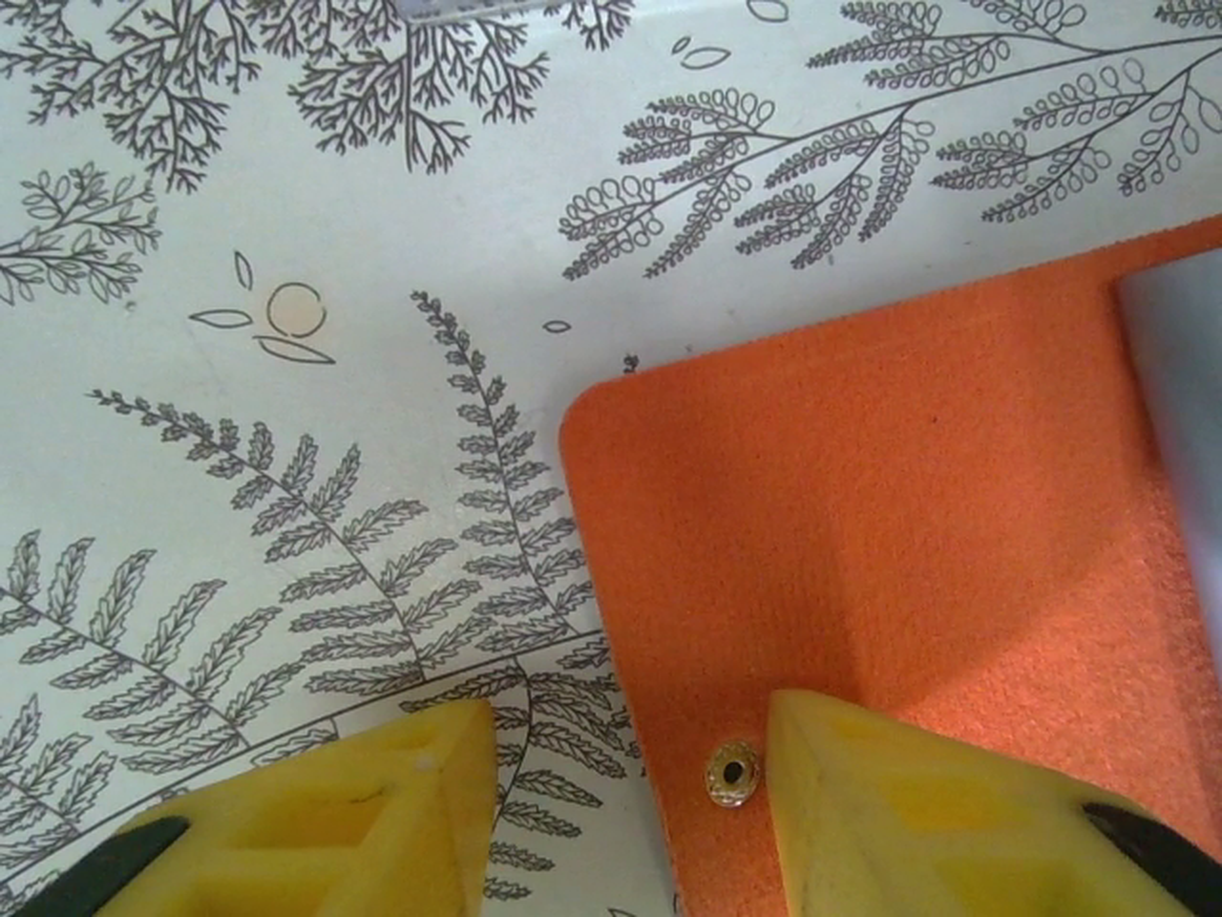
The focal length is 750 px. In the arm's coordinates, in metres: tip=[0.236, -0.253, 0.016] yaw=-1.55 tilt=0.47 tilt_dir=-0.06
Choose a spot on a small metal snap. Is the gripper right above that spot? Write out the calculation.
Small metal snap: at (732, 774)
Where the gripper would land: (631, 732)
Offset right in the image ≈ 0.013 m
Offset up in the image ≈ -0.005 m
Image right, in the arm's axes = (cos(yaw), sin(yaw)) = (cos(-1.55), sin(-1.55)) = (0.021, -1.000)
Image up, in the arm's axes = (-sin(yaw), cos(yaw)) = (1.000, 0.021)
Move = offset right * image right + offset up * image up = 0.013 * (0.021, -1.000) + (-0.005) * (1.000, 0.021) = (-0.005, -0.013) m
New position = tip + move = (0.236, -0.253) + (-0.005, -0.013) = (0.231, -0.266) m
Distance to move = sqrt((-0.005)^2 + (-0.013)^2) = 0.014 m
Lined up (within 0.02 m)? 0.014 < 0.02, so yes
